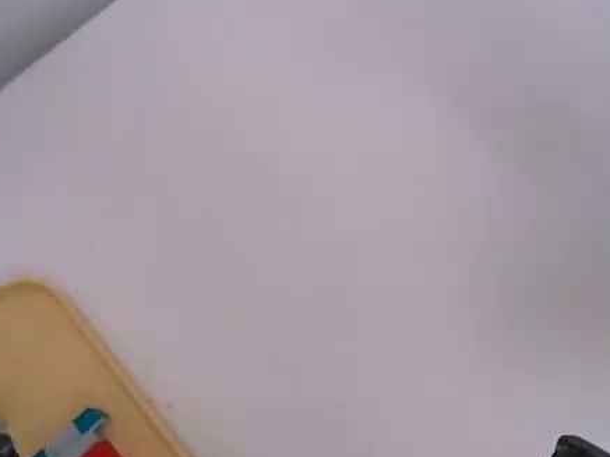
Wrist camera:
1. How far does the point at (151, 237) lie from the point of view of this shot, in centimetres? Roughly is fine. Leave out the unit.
34
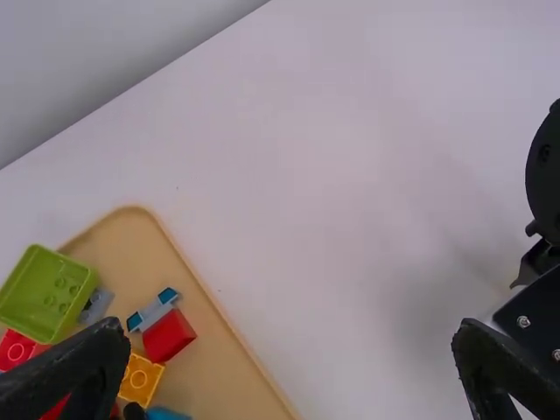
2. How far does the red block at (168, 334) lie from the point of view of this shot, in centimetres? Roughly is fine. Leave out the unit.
28
